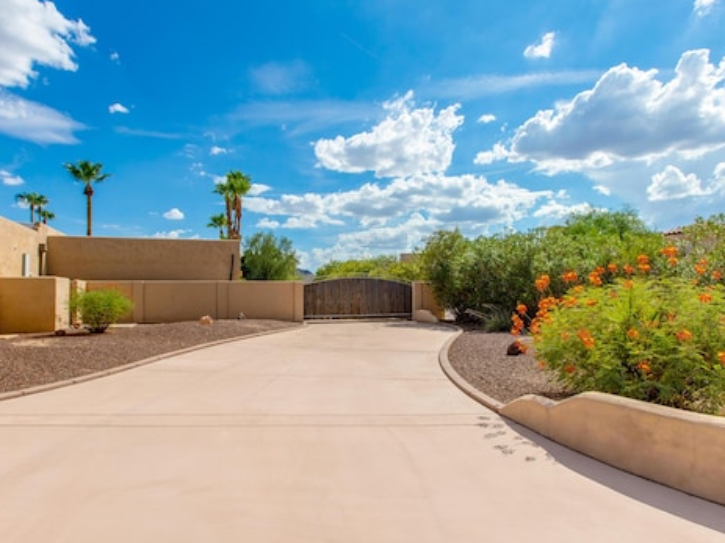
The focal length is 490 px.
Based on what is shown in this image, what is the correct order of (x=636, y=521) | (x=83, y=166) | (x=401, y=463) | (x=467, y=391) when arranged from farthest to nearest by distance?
(x=83, y=166)
(x=467, y=391)
(x=401, y=463)
(x=636, y=521)

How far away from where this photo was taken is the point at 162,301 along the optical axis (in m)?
18.5

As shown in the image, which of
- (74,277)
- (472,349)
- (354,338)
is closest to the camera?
(472,349)

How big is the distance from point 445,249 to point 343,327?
5.70m

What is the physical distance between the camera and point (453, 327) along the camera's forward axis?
18347 mm

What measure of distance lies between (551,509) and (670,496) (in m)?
1.06

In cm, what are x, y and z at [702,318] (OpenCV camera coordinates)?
(355, 50, 533)

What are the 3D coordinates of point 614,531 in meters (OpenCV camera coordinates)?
(1.68, 1.75, 3.35)

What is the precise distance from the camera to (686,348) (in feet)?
16.7

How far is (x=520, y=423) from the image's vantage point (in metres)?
5.83

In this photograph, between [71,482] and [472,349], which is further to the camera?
[472,349]

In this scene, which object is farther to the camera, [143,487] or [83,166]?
[83,166]

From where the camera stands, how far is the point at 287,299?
65.7ft

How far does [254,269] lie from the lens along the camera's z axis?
26.6 metres

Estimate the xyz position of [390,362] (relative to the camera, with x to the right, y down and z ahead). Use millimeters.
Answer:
(581, 1957, 10434)

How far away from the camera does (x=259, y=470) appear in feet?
13.6

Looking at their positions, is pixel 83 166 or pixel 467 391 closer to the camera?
pixel 467 391

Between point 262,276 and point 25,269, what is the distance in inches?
469

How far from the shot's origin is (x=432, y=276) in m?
21.2

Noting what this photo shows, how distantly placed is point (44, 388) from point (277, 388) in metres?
3.48

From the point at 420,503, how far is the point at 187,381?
545 centimetres

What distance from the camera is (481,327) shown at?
1772 cm

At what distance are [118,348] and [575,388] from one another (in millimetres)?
9262
